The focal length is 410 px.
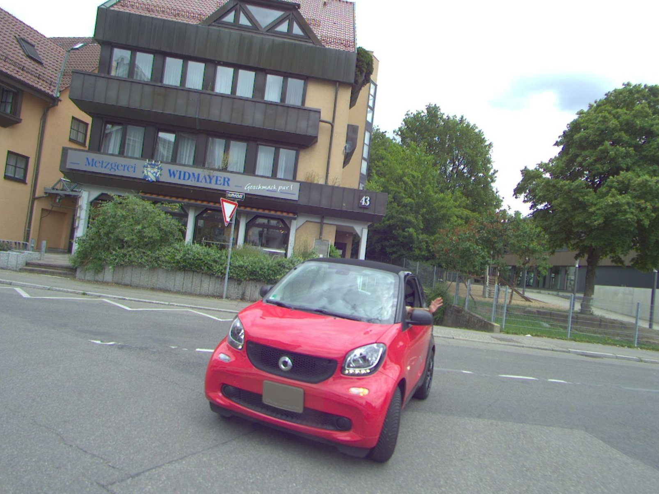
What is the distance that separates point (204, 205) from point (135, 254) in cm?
419

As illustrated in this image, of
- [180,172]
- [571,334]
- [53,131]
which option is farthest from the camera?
[53,131]

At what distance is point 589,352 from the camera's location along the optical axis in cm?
1114

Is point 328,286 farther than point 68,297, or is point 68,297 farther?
point 68,297

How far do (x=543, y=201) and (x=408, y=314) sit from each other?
18895 millimetres

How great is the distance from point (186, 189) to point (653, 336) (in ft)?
65.1

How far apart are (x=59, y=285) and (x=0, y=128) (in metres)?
13.0

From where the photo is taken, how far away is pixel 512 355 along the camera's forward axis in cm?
918

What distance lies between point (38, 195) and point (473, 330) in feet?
70.6

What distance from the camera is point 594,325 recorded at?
57.3ft

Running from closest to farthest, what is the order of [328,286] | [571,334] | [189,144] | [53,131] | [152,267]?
[328,286] < [152,267] < [571,334] < [189,144] < [53,131]

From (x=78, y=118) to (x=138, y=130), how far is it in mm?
8807

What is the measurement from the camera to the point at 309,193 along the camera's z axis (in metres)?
16.1

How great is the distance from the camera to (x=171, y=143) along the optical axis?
1680cm

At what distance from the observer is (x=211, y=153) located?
16.9 m

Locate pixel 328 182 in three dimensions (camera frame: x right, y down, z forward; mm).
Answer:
(-14, -2556, 16813)

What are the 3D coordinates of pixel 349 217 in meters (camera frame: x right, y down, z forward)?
(0.83, -1.13, 16.40)

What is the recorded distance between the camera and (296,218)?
1645 centimetres

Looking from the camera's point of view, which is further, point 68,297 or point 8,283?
point 8,283

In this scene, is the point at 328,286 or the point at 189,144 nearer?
the point at 328,286

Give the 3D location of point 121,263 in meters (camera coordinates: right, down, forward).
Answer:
(-6.08, 0.47, 12.11)

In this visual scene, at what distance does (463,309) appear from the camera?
51.5 ft

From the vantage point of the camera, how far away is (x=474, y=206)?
36986mm
